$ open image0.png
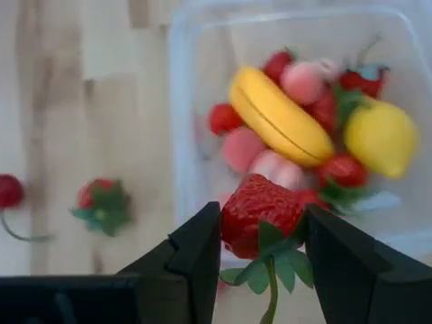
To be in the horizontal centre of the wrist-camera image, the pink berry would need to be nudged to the left.
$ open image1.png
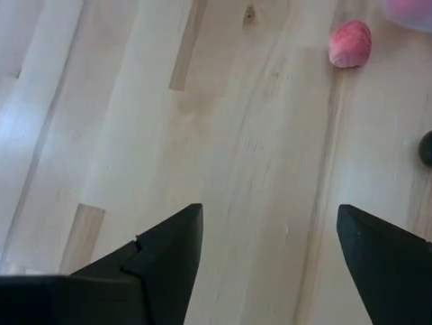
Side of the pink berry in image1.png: right.
